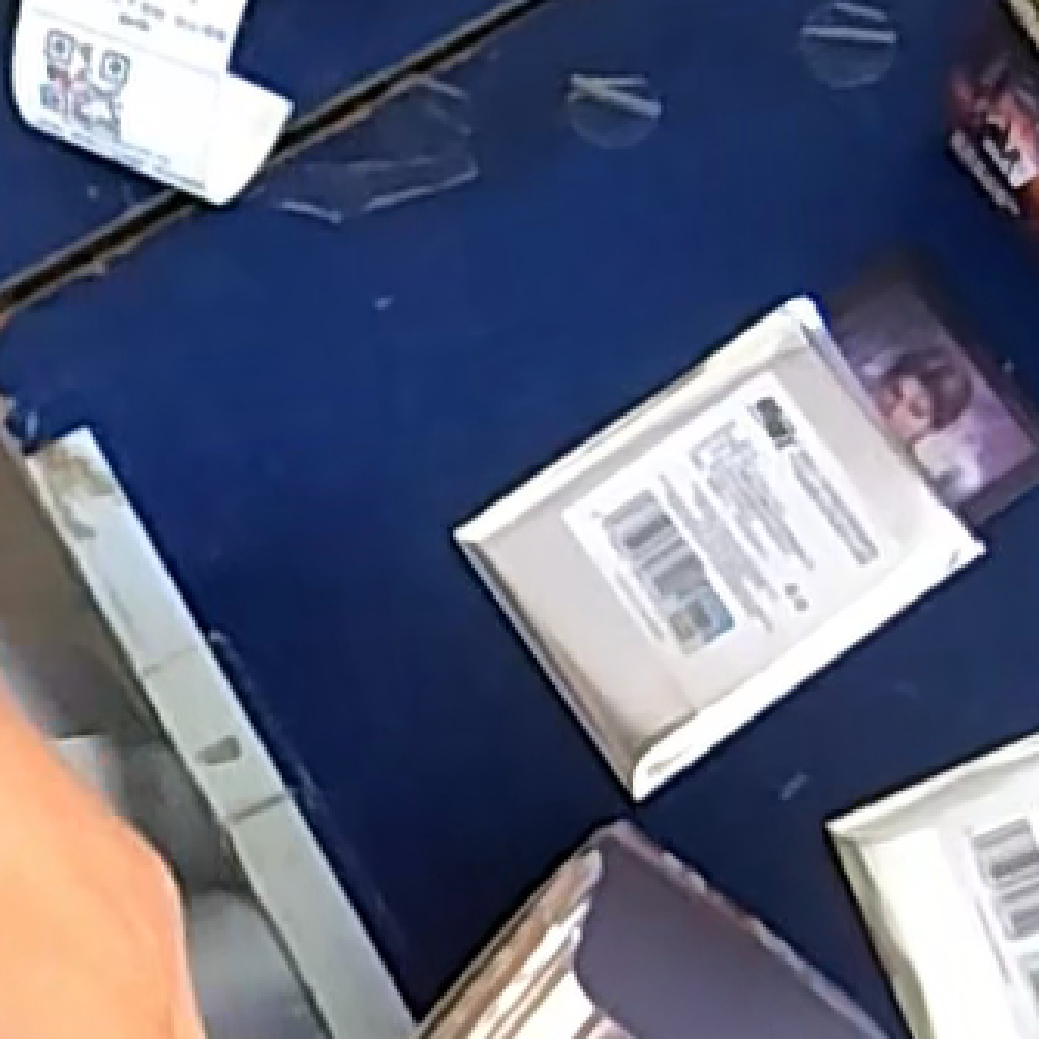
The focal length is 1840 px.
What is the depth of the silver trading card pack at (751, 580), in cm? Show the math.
Edge pixels: (543, 670), (888, 428)
Actual size ≈ 10.5 cm
Apparent size = sqrt((888 - 543)^2 + (670 - 428)^2) = 421 px
Depth = focal length * actual size / apparent size = 1840 * 10.5 / 421 = 45.9 cm
